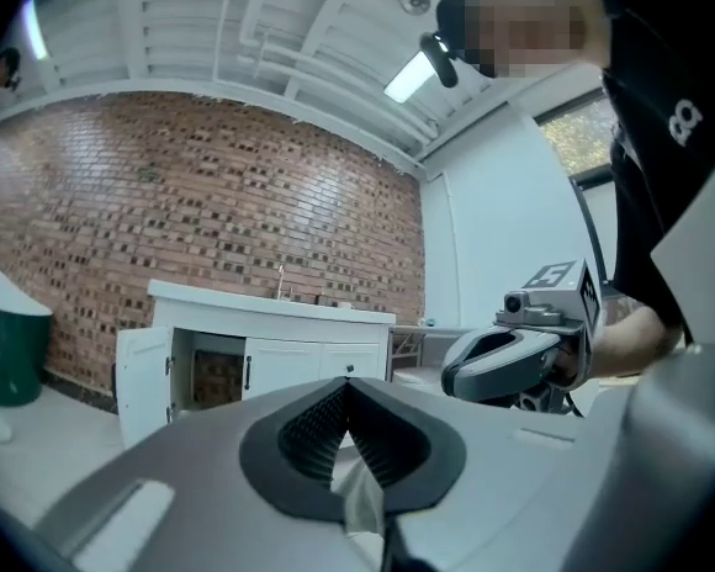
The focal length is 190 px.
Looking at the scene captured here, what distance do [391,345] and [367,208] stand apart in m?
1.190

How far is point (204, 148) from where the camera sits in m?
0.924

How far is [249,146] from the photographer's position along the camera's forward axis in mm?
1112

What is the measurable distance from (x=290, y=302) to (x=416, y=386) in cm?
86.7

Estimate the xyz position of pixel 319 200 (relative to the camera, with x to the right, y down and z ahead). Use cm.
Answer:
(-29.1, -67.6, 137.0)

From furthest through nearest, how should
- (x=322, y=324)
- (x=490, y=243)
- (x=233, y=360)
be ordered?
(x=490, y=243), (x=233, y=360), (x=322, y=324)

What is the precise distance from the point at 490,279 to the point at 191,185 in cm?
226.3

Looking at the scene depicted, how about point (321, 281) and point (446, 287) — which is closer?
point (321, 281)

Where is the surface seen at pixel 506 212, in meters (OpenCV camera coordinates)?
(1.209, -0.593, 1.240)

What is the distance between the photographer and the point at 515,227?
3.837 ft

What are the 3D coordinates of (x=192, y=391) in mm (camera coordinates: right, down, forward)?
(-912, 594, 739)

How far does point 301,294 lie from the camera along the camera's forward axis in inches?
47.14

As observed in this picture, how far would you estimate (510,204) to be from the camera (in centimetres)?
120.3

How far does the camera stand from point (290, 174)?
1.266 m

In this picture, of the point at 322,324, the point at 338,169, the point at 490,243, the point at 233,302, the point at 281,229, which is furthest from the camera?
the point at 338,169

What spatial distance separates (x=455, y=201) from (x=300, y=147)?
1539 millimetres

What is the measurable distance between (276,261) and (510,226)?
1759 millimetres

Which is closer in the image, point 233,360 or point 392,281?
point 233,360

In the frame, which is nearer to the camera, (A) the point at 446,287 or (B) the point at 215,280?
(B) the point at 215,280

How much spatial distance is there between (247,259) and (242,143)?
96.3 cm

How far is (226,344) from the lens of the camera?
906 millimetres

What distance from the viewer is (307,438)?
0.063 meters

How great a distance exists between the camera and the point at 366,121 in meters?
1.763
